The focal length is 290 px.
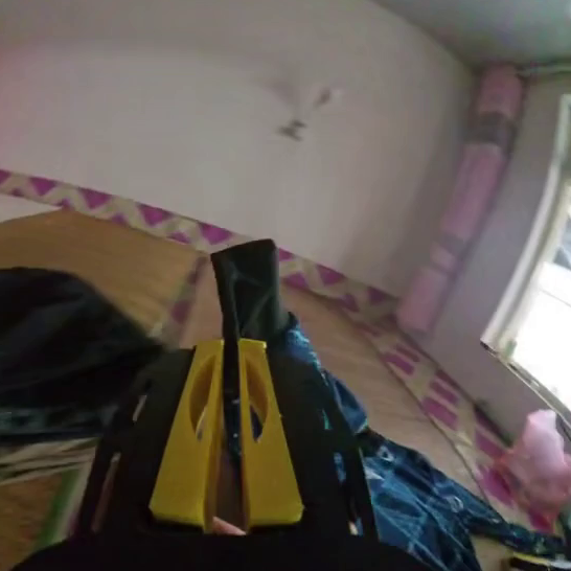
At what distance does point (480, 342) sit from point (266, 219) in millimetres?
1757

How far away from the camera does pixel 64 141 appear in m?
1.656

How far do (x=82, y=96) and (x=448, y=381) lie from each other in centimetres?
323.8

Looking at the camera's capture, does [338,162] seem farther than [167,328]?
Yes

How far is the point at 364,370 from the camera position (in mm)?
1394

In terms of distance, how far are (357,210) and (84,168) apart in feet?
6.763

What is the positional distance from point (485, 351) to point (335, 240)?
136.0 centimetres

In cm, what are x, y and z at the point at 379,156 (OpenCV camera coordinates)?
(73.1, -99.2, 214.7)

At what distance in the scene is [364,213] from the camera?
2283mm

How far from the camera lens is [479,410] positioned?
1.578 metres

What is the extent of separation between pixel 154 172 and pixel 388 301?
2128mm

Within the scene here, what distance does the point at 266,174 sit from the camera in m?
2.056

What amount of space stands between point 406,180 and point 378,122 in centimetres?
49.2

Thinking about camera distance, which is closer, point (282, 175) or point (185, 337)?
point (185, 337)

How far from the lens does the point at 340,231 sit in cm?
229.8

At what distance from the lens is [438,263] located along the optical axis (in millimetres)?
2169

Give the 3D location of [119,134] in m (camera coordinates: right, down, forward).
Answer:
(-1.103, -1.125, 1.749)

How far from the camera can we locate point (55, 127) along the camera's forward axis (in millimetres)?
1598

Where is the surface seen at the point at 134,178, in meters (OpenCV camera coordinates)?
(-1.040, -0.811, 1.881)

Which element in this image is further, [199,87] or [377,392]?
[199,87]

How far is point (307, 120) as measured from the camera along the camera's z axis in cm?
197.1
